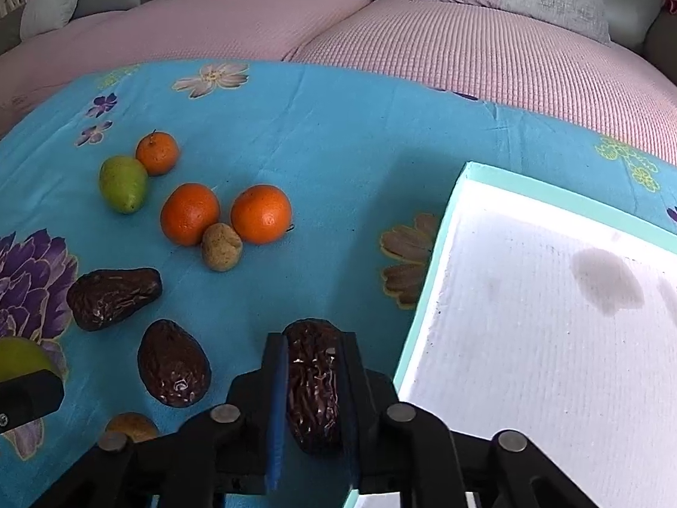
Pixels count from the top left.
the small orange seen at 260,214 span across - 0.035 m
the small tan fruit seen at 220,241 grip opening - 0.023 m
the small tan fruit seen at 220,241 camera range - 0.197 m
farther from camera (the small orange seen at 260,214 vs the dark wrinkled fruit seen at 101,298) - The small orange
